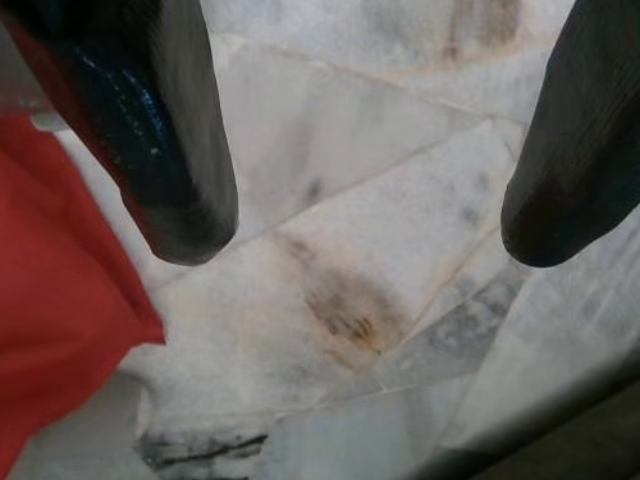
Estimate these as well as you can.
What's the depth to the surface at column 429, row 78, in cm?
That's 61.0 centimetres.
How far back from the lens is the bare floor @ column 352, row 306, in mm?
695 millimetres or so.
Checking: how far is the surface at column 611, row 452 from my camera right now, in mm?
Roughly 730 millimetres from the viewpoint.
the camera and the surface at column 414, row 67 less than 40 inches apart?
Yes.
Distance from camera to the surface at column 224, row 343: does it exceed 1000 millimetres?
No.
